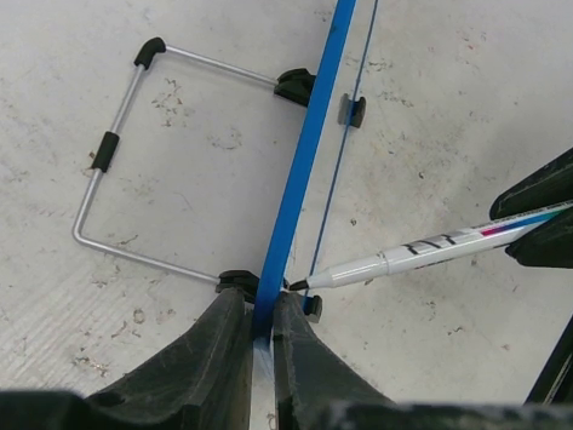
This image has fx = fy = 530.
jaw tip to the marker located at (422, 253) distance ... 3 in
